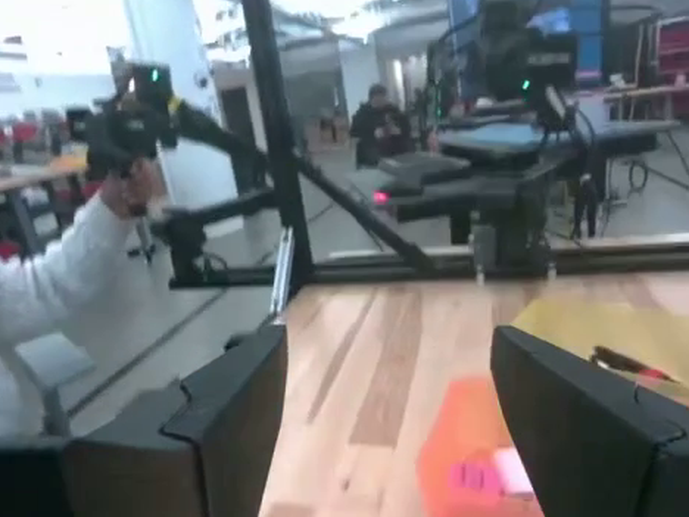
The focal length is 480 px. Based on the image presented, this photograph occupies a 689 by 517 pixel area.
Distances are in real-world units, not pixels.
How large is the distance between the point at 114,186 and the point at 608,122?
120.4 centimetres

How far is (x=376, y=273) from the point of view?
0.839 meters

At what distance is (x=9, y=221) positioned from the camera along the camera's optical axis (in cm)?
316.5

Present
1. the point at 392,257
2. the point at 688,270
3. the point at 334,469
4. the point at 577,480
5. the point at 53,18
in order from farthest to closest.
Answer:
the point at 53,18, the point at 392,257, the point at 688,270, the point at 334,469, the point at 577,480

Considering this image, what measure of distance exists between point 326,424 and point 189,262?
55.9cm

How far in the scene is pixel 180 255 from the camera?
921mm

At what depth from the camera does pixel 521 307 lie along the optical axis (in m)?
0.663

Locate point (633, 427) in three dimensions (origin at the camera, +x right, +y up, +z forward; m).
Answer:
(0.038, -0.022, 0.062)

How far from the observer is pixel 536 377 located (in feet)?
0.281

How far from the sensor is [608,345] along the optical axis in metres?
0.486

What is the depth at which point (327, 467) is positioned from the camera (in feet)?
1.373

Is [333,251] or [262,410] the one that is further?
[333,251]

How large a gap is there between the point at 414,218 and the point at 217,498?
115.2 centimetres

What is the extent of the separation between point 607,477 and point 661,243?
847 mm

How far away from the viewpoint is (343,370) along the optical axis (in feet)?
1.879

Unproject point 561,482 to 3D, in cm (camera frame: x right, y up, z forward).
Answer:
(3.6, -3.7, 7.8)

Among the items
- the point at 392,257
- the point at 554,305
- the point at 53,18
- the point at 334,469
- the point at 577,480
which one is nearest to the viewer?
the point at 577,480

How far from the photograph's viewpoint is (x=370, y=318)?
2.291 ft

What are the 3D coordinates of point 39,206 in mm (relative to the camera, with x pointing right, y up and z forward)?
(-2128, 359, 3306)

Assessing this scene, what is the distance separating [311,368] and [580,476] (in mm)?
526

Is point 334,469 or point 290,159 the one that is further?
point 290,159

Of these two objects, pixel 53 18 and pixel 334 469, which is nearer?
pixel 334 469

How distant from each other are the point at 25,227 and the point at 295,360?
3279 mm
